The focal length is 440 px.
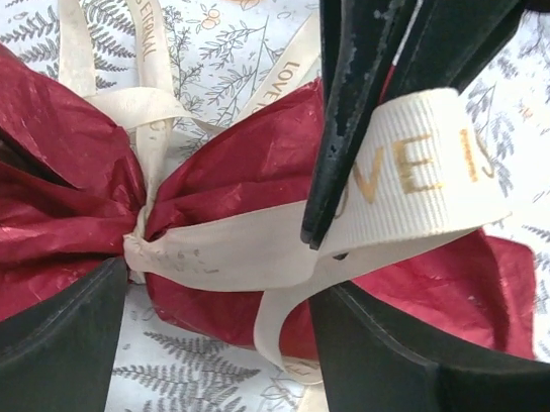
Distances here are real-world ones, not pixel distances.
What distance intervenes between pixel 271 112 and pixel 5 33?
0.649 feet

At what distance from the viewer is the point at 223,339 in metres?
0.180

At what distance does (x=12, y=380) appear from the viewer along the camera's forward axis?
0.214 ft

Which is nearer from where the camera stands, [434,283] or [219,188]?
[434,283]

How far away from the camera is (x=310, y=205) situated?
0.093 metres

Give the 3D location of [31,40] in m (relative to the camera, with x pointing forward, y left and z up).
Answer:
(0.268, 0.159, 0.108)

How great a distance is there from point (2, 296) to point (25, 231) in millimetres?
32

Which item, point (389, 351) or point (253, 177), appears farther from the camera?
point (253, 177)

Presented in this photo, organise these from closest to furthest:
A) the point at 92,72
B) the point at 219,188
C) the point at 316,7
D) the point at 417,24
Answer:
the point at 417,24
the point at 219,188
the point at 92,72
the point at 316,7

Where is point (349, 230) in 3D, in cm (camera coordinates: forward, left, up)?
(8.5, -1.4, -0.5)

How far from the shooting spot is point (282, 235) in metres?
0.125

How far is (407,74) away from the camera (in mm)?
77

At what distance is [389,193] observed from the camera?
0.255ft

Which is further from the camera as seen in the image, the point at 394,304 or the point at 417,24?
the point at 394,304

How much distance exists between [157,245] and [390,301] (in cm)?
9.0

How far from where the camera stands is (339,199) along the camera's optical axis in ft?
0.293

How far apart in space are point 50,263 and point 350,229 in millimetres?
147

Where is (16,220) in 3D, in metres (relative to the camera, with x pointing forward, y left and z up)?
(0.183, 0.116, -0.007)

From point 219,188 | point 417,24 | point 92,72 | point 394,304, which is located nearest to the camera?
point 417,24

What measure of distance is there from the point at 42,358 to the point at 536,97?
346 mm

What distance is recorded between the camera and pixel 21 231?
0.535 ft

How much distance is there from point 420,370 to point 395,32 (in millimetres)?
55

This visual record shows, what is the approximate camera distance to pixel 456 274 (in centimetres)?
17.7
